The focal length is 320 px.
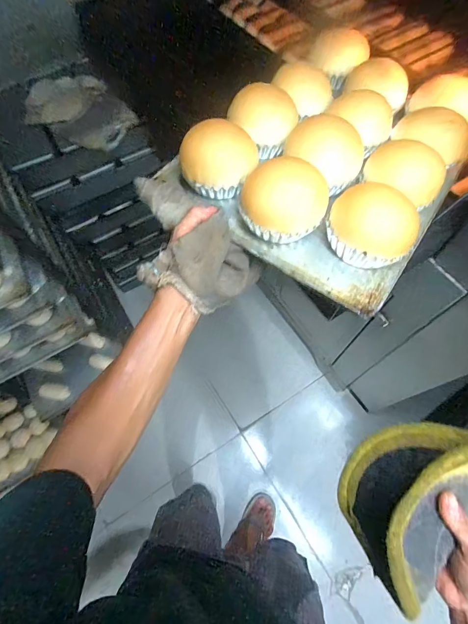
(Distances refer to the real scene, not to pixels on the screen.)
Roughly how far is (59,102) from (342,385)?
1328 mm

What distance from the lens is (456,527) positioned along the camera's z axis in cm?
30.8

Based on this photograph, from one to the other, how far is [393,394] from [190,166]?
3.373ft

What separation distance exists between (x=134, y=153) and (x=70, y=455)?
3.213ft

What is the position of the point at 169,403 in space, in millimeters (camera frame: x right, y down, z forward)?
(-252, 360, 1256)

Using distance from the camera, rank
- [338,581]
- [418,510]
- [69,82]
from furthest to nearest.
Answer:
[338,581] → [69,82] → [418,510]

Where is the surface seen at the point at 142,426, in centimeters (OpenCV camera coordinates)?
(-10.5, 13.0, 36.3)

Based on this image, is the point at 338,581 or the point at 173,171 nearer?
the point at 173,171

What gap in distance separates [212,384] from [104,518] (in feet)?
1.901

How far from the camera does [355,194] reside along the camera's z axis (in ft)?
1.157

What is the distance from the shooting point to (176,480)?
47.67 inches

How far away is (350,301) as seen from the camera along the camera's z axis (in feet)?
1.134

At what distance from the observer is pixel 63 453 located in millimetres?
322

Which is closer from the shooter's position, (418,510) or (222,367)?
(418,510)

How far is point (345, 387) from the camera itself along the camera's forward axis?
4.139 feet

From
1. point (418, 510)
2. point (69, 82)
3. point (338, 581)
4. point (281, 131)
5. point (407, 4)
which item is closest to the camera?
point (418, 510)

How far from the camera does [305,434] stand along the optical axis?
1.311 m

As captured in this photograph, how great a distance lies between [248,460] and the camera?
1288 mm

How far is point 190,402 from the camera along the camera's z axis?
128.4 centimetres

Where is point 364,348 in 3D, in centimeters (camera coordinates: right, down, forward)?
(48.2, 13.5, 118.2)

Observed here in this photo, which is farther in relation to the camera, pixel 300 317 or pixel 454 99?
pixel 300 317

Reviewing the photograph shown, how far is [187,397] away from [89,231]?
0.725m

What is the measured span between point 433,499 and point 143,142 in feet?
3.697
